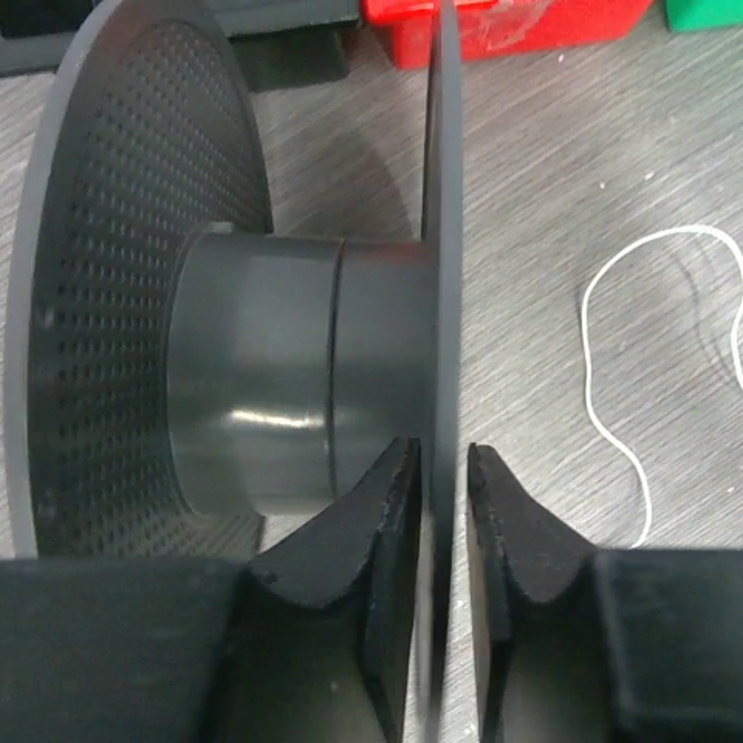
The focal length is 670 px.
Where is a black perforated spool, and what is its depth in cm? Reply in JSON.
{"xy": [144, 166], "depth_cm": 15.1}
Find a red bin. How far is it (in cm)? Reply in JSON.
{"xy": [499, 30], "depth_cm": 24.9}
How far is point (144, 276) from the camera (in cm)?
15.3
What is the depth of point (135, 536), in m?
0.148
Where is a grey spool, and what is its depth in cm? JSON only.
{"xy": [231, 355], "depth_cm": 16.4}
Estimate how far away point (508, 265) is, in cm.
29.8
